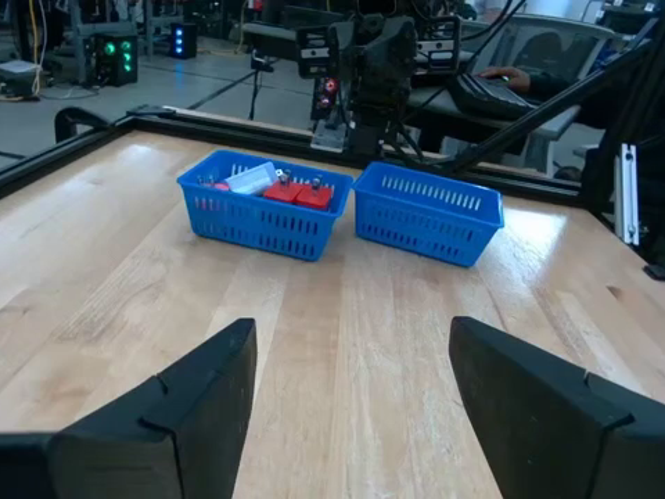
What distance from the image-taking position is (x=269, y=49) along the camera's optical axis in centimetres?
113.4

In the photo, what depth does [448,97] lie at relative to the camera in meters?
0.938

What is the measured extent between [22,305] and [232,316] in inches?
5.75

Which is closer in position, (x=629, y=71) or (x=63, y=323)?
(x=63, y=323)

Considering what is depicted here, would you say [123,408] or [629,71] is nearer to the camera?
[123,408]

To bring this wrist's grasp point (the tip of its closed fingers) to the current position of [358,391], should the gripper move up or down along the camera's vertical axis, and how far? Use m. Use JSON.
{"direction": "down", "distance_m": 0.072}

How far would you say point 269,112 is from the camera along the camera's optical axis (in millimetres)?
3488

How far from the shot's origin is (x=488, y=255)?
0.500 m

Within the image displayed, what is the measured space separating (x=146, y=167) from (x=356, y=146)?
1.012 ft

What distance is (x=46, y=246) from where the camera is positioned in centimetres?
37.2

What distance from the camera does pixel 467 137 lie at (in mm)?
938

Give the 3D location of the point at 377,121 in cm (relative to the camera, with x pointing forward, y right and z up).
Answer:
(68.2, 6.7, 19.3)

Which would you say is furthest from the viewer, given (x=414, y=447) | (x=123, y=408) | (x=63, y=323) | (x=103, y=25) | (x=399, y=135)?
(x=103, y=25)

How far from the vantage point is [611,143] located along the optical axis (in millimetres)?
664

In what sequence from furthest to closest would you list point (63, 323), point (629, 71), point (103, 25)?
point (103, 25)
point (629, 71)
point (63, 323)

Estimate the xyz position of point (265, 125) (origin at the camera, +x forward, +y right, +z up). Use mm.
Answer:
(787, -119, 218)

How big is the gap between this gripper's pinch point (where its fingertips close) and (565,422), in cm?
5.2

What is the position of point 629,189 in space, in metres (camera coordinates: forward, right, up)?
(0.641, 0.412, 0.084)

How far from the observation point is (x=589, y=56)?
62.53 inches

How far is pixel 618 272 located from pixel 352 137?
15.40 inches

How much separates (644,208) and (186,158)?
684mm

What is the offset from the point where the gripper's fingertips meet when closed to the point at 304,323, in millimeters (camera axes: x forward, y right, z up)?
(232, -27, -36)

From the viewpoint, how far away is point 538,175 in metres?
0.774

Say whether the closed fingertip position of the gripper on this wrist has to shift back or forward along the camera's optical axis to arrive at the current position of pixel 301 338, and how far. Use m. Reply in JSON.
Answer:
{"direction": "forward", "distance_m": 0.217}

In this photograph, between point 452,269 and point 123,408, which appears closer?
point 123,408

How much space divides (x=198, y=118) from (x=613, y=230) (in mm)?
655

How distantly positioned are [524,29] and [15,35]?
13.421 ft
